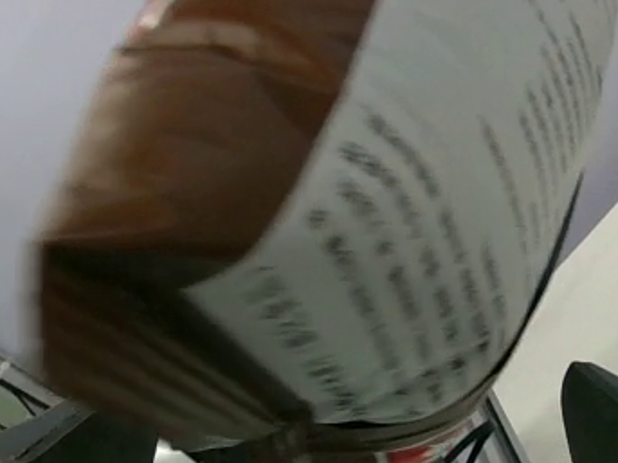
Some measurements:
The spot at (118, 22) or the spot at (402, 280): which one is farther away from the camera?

The spot at (118, 22)

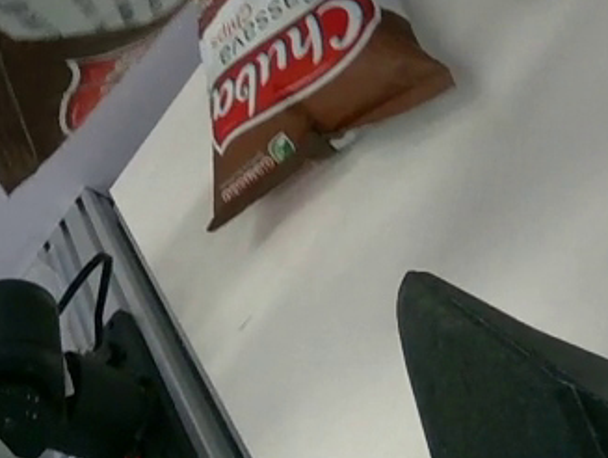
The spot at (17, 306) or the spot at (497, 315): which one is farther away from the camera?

The spot at (17, 306)

